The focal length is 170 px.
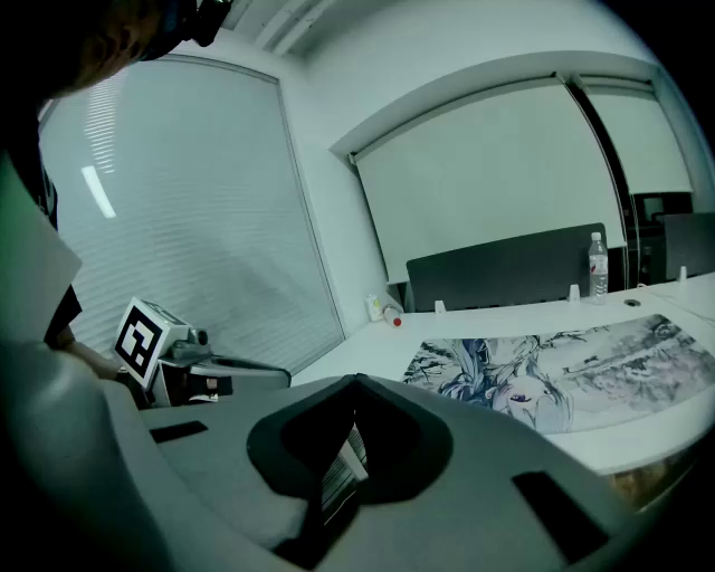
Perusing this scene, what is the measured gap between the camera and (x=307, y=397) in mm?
72

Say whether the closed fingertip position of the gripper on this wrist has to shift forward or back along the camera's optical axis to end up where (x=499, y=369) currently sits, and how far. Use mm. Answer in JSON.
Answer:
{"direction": "forward", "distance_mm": 175}

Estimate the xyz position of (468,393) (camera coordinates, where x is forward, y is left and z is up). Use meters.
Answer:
(0.262, -0.218, -0.201)

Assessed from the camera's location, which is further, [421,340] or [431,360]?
[421,340]

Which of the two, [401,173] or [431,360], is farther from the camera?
[401,173]

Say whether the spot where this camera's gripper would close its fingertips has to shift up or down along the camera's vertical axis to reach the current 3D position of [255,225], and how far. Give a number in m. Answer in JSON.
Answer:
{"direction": "up", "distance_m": 0.282}

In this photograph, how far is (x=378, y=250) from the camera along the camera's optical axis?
40.33 inches

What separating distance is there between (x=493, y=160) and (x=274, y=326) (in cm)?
112.0

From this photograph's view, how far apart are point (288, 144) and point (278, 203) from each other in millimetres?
370

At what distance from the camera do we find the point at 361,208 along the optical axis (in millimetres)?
957

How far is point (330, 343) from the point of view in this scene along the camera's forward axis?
0.705m

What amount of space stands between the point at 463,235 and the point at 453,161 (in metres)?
0.355

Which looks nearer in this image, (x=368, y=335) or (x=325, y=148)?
(x=368, y=335)

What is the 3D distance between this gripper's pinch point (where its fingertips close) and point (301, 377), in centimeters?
50.3

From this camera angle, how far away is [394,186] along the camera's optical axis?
2.679 ft

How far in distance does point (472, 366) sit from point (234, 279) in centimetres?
69.6

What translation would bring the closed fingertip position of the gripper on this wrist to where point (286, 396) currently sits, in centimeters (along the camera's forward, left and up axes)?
(-3.8, 2.5, 0.3)

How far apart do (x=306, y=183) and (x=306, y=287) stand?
47.3 cm

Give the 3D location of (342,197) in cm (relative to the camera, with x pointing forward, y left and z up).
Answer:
(84.2, 7.2, 49.8)

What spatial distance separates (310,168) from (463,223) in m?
0.767

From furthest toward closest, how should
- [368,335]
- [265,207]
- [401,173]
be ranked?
[401,173] > [368,335] > [265,207]

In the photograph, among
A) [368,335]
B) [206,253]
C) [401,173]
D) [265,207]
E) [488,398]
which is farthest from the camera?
[401,173]

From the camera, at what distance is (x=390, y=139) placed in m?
0.743

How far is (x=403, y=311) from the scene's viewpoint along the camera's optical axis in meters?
1.197

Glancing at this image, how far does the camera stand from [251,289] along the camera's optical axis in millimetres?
503

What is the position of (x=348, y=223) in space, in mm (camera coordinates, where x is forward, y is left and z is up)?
(848, 41, 343)

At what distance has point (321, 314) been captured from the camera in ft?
2.278
